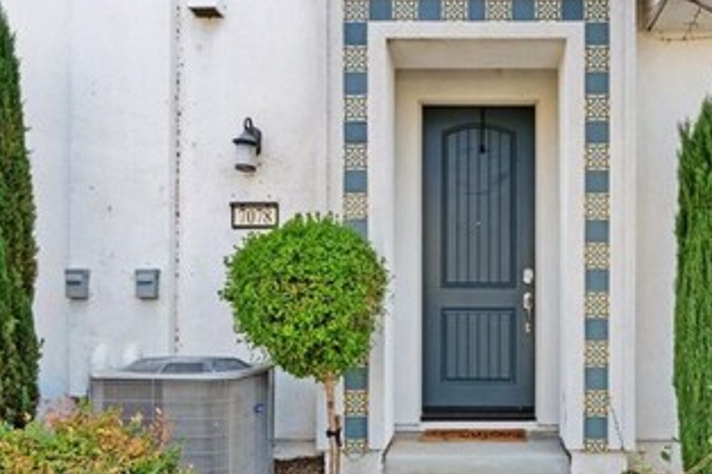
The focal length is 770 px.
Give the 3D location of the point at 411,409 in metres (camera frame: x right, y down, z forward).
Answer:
(0.40, 1.22, 5.38)

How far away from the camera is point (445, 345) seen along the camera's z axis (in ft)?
18.0

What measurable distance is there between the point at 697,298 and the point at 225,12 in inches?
142

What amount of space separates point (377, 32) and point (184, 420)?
252 cm

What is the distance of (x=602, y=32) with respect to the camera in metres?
4.63

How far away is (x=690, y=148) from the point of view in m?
4.19

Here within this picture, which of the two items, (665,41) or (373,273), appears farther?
(665,41)

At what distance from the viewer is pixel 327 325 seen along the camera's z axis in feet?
13.0

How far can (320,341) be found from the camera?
3.95 m

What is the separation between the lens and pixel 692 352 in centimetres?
400

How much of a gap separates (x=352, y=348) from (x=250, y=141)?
1.86 metres

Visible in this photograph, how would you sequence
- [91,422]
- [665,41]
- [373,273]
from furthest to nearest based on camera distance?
1. [665,41]
2. [373,273]
3. [91,422]

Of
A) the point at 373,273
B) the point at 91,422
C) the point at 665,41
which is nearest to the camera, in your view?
the point at 91,422

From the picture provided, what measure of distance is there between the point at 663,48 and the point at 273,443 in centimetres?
363

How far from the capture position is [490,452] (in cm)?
456

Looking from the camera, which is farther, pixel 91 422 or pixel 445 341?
pixel 445 341

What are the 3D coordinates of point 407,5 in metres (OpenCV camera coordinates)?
(0.33, -1.38, 4.86)

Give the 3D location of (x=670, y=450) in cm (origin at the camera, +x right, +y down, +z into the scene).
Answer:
(207, 140, 475)

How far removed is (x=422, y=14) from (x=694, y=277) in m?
2.26

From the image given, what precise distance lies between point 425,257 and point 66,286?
2.41 metres

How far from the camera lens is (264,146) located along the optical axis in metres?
5.45

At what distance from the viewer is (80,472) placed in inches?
125

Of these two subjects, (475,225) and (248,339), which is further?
(475,225)
